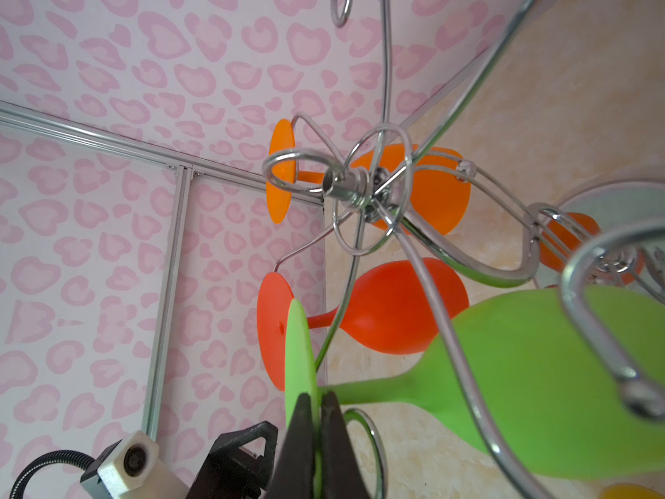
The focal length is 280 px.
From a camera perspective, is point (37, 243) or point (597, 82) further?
point (37, 243)

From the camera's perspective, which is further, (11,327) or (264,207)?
(264,207)

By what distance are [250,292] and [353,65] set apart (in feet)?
1.780

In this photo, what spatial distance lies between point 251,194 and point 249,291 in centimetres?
26.6

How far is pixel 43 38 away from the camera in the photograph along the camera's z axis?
0.423 metres

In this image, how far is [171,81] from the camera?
1.669ft

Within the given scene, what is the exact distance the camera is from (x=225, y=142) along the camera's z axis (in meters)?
0.665

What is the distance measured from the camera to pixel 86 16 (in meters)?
0.403

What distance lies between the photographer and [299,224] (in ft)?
2.854

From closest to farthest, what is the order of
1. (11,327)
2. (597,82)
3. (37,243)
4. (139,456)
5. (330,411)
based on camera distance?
(330,411)
(139,456)
(597,82)
(11,327)
(37,243)

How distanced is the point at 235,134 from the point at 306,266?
39.7 cm

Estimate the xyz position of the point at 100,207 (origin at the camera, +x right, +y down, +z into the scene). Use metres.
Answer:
(-0.525, -0.088, 0.594)

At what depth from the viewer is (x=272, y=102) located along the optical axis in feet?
1.853

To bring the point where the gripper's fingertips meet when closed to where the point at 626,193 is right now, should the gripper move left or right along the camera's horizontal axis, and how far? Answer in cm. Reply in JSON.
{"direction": "right", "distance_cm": 29.0}

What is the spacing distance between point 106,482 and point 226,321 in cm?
49.5

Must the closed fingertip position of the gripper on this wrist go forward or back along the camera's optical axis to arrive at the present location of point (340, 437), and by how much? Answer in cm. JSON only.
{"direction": "back", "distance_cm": 2.1}

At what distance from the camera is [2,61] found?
0.451m

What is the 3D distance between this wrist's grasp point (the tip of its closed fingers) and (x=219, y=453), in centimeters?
23.8

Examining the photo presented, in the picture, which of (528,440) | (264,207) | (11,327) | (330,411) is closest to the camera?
(330,411)

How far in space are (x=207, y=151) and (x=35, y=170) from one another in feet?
1.141

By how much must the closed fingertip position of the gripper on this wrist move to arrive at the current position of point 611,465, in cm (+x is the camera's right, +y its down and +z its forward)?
(10.8, 2.2, 1.3)

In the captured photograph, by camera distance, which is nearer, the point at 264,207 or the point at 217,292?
the point at 217,292

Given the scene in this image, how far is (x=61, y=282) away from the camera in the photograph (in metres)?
0.530

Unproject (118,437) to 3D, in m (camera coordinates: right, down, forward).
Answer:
(-0.430, 0.353, 0.528)

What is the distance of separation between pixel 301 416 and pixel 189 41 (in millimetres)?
564

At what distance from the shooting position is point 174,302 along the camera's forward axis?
636 millimetres

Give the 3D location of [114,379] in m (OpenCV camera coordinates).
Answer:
(-0.451, 0.250, 0.543)
